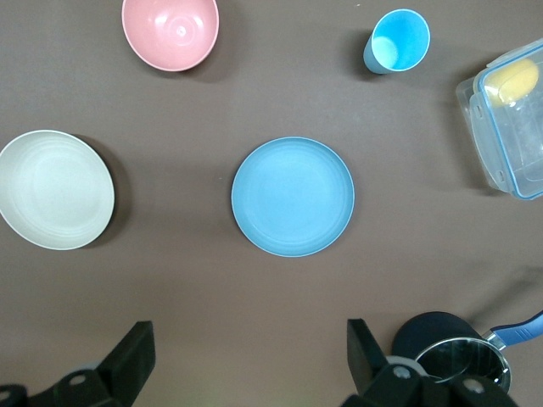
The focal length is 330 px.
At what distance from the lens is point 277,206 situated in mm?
557

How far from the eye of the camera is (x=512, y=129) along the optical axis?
0.50 metres

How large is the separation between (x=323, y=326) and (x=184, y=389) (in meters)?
0.30

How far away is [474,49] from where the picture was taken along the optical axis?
19.96 inches

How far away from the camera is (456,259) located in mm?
576

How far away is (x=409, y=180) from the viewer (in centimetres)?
55.0

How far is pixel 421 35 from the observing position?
1.499ft

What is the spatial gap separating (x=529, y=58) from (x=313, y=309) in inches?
20.41

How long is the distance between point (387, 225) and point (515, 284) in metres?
0.26

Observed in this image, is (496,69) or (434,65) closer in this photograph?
(496,69)

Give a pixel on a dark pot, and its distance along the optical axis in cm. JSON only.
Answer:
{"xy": [445, 355], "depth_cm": 49.5}

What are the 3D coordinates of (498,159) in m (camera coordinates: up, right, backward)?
(0.067, 0.334, -0.484)

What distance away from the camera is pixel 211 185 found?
1.819 feet

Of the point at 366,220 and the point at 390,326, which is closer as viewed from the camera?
the point at 366,220

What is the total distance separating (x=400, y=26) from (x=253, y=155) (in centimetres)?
29.0

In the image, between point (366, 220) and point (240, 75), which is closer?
point (240, 75)

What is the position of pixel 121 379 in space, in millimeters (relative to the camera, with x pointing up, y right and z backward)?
(-63, -55, -117)

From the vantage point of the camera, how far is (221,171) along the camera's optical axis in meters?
0.55
